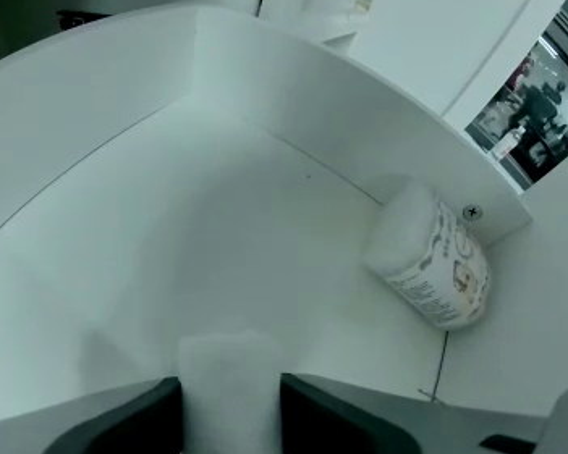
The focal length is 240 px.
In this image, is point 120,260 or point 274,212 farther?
point 274,212

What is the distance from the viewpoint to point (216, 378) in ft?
0.244

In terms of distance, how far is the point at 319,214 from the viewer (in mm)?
386

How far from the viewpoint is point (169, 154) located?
0.359 meters

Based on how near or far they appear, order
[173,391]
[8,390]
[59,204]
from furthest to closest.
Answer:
[59,204] > [8,390] > [173,391]

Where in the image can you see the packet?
[431, 259]

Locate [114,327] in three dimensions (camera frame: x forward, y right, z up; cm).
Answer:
(20.8, -18.2, -10.8)

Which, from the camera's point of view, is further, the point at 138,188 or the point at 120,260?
the point at 138,188

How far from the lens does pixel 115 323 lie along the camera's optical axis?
8.29 inches

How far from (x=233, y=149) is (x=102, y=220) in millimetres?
238

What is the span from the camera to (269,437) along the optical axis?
7.3 cm

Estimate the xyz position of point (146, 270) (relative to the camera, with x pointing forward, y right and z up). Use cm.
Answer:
(25.5, -16.2, -5.0)

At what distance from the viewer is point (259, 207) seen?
0.356 metres

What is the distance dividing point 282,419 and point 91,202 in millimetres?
349

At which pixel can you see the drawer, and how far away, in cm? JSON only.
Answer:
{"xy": [93, 275], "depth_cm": 22.8}

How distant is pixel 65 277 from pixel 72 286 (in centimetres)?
1.7

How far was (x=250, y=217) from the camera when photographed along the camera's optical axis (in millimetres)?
343

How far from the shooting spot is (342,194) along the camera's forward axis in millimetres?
427
